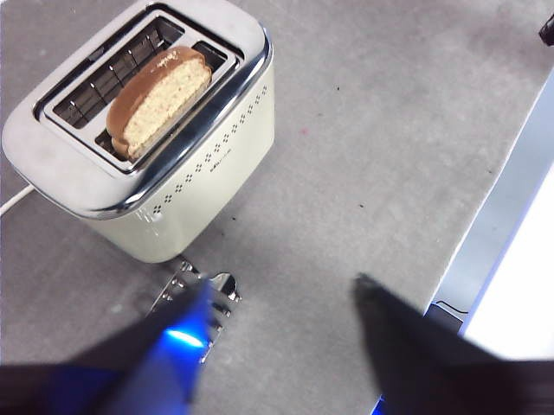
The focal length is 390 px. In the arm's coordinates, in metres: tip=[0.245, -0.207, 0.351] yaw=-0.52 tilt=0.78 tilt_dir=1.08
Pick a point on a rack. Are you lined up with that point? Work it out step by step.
Rack: at (217, 290)
Going straight down, the gripper lands at: (294, 356)
Gap right in the picture ≈ -0.089 m
Gap up in the picture ≈ 0.073 m
Picture right, in the arm's axes = (cos(yaw), sin(yaw)) = (cos(-0.52), sin(-0.52)) = (0.868, -0.497)
Picture up, in the arm's axes = (-sin(yaw), cos(yaw)) = (0.497, 0.868)
Move = gap right * picture right + gap up * picture up = -0.089 * (0.868, -0.497) + 0.073 * (0.497, 0.868) = (-0.041, 0.108) m
Target = tip + move = (0.245, -0.207) + (-0.041, 0.108) = (0.204, -0.099) m
Length of the move = sqrt((-0.041)^2 + 0.108^2) = 0.116 m
Lined up (within 0.02 m)? 0.116 >= 0.02, so no
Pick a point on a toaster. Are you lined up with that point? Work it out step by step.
Toaster: at (183, 194)
Going straight down, the gripper lands at: (294, 356)
Gap right in the picture ≈ -0.102 m
Gap up in the picture ≈ 0.135 m
Picture right, in the arm's axes = (cos(yaw), sin(yaw)) = (cos(-0.52), sin(-0.52)) = (0.868, -0.497)
Picture up, in the arm's axes = (-sin(yaw), cos(yaw)) = (0.497, 0.868)
Move = gap right * picture right + gap up * picture up = -0.102 * (0.868, -0.497) + 0.135 * (0.497, 0.868) = (-0.021, 0.168) m
Target = tip + move = (0.245, -0.207) + (-0.021, 0.168) = (0.224, -0.039) m
Length of the move = sqrt((-0.021)^2 + 0.168^2) = 0.169 m
Lined up (within 0.02 m)? 0.169 >= 0.02, so no
